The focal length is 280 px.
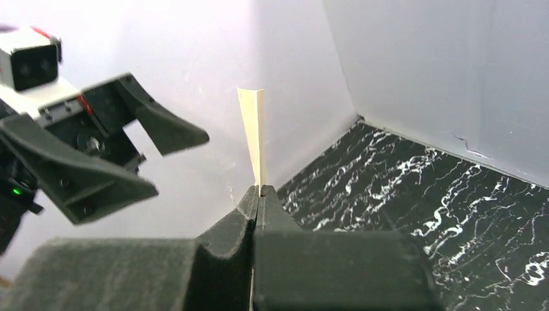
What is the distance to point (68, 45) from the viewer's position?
0.528m

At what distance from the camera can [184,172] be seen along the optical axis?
74.7 cm

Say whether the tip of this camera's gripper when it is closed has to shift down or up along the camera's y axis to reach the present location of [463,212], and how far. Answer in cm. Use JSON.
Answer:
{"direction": "down", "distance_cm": 9.5}

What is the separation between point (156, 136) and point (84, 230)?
51.1 centimetres

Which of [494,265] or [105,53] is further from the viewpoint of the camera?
[105,53]

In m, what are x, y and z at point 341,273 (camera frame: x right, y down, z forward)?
(0.007, 0.013, 0.031)

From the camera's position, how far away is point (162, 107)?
0.314 meters

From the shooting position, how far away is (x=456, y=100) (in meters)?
0.630

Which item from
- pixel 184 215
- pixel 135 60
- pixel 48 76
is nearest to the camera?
pixel 48 76

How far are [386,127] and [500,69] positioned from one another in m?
0.369

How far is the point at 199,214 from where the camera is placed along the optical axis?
2.683 ft

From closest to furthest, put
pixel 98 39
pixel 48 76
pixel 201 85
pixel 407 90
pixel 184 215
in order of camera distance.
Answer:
pixel 48 76
pixel 98 39
pixel 201 85
pixel 407 90
pixel 184 215

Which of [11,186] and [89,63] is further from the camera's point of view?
[89,63]

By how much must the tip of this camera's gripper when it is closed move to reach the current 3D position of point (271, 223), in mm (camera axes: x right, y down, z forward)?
(7, 3, -59)

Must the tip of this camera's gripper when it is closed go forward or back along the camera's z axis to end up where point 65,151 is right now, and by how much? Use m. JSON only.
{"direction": "forward", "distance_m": 0.073}

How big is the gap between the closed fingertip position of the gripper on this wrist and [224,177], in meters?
0.679

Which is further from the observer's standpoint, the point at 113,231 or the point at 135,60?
the point at 113,231

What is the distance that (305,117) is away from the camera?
0.881m

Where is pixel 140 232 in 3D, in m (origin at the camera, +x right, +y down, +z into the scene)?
(-0.358, 0.197, 0.745)

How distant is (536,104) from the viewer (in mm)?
501

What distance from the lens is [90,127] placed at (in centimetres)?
28.3

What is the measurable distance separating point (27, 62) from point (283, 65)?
2.009 ft

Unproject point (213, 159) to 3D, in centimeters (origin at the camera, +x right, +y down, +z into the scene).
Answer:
(-16.9, 0.2, 77.3)

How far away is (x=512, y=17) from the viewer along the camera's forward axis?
1.496 feet

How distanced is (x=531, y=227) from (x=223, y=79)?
2.338 ft

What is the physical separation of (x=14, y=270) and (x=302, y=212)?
0.678m

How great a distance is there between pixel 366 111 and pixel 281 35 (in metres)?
0.379
